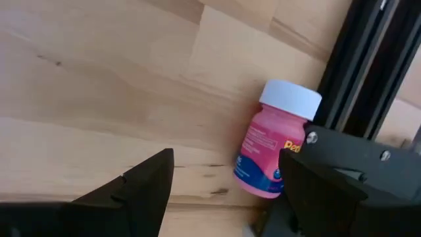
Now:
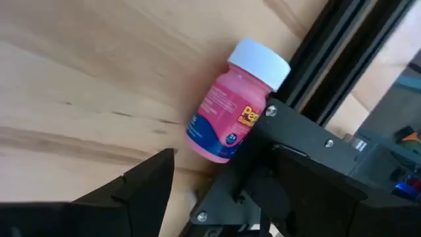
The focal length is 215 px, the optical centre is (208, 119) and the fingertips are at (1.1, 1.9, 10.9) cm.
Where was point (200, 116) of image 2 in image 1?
[245, 157]
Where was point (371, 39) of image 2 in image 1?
[400, 48]
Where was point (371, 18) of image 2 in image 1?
[392, 32]
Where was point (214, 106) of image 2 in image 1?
[256, 145]
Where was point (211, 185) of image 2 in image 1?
[267, 219]
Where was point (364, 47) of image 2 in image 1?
[395, 55]
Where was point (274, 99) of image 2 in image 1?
[312, 126]
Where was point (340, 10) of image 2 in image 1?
[359, 29]
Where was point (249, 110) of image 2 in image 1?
[290, 143]
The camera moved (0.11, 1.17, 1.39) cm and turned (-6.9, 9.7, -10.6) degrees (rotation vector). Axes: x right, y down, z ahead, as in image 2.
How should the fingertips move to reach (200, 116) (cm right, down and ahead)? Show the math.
In image 1: (245, 157)
Lens distortion: small
With the camera's turn undone = (245, 157) rotated by (6.9, -9.7, 10.6) degrees = (203, 133)
Parallax in y = 133 - 116 = 17 px
Pixels from centre = 133 - 119 = 14 px
Depth = (focal length * move down - pixels from centre * move ahead) / parallax = (215 * 1.17 - 14 * 1.39) / 17 = (251.55 - 19.46) / 17 = 232.09 / 17 = 13.7 cm
Right of the camera = (x - centre x) * depth / focal length = (200 - 208) * 13.7 / 215 = -0.5 cm
Down from the camera = (y - centre y) * depth / focal length = (116 - 119) * 13.7 / 215 = -0.2 cm
Offset = (right, down, depth) - fingertips = (-0.5, -0.2, 13.7) - (1.1, 1.9, 10.9) = (-1.6, -2.1, 2.8) cm
Is that point where the fingertips would close? no
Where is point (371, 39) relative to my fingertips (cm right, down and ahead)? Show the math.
In image 1: (400, 48)
Lens distortion: small, but the shift is too small to rely on once the turn is undone
Estimated depth ~ 18.4 cm
Right of the camera ~ 14.2 cm
Down from the camera ~ -7.0 cm
Offset = (right, down, depth) - fingertips = (14.2, -7.0, 18.4) - (1.1, 1.9, 10.9) = (13.1, -8.9, 7.5) cm
Is that point where the fingertips would close? no
